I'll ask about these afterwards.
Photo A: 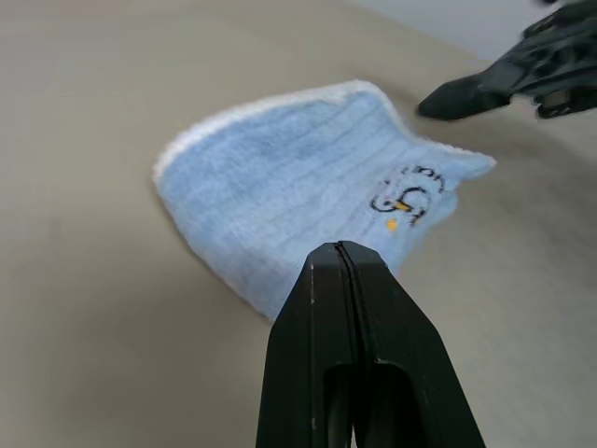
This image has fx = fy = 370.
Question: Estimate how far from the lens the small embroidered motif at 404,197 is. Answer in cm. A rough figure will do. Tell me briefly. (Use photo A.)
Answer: Close to 21 cm.

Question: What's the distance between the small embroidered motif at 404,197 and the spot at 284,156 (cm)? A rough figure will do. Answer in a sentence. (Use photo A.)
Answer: My estimate is 7 cm.

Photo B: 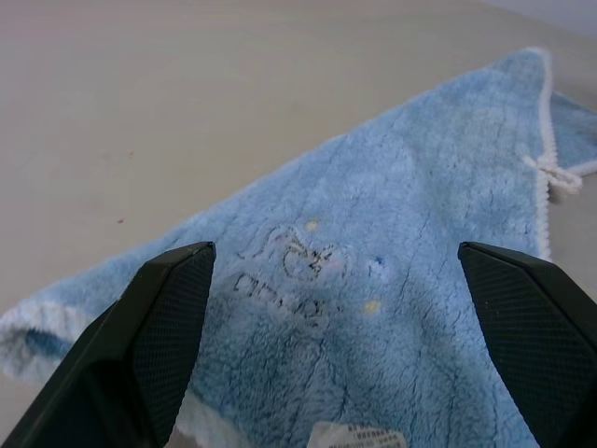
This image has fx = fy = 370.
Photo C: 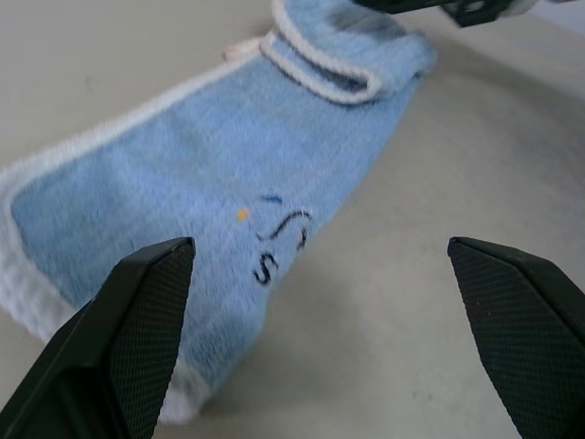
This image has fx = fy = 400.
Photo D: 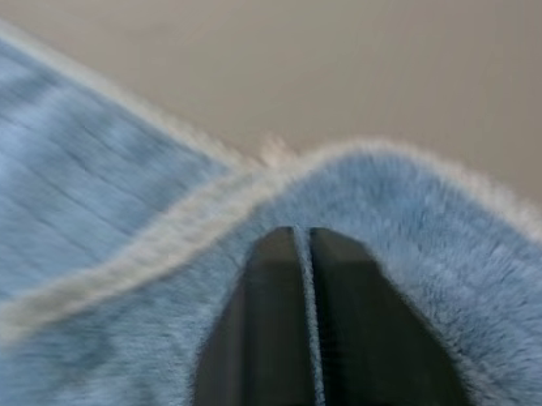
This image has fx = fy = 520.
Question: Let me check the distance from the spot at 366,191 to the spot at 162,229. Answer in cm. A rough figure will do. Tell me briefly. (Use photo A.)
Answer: Just about 11 cm.

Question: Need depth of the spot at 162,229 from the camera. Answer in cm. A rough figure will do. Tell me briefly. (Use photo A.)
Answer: 17 cm.

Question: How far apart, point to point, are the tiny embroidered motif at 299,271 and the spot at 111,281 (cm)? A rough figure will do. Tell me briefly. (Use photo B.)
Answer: About 7 cm apart.

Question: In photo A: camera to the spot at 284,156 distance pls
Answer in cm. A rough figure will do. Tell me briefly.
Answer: Approximately 21 cm.

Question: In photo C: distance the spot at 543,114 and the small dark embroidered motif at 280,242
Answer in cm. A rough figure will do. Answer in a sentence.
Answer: The distance is about 30 cm.

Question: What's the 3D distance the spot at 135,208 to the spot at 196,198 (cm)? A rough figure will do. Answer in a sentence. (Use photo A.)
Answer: I get 3 cm.

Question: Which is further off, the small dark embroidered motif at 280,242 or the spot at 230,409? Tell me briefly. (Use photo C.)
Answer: Looks like the small dark embroidered motif at 280,242.

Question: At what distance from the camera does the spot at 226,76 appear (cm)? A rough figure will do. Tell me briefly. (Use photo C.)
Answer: About 24 cm.

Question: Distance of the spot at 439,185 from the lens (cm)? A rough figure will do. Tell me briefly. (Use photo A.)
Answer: Roughly 22 cm from the viewpoint.

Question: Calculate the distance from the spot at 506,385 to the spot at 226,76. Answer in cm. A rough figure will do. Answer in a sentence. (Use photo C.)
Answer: The distance is about 22 cm.

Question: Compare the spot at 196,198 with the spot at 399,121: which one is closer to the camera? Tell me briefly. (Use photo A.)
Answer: Going with the spot at 196,198.

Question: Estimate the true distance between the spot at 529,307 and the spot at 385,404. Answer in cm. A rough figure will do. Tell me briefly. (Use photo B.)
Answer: Somewhere around 6 cm.

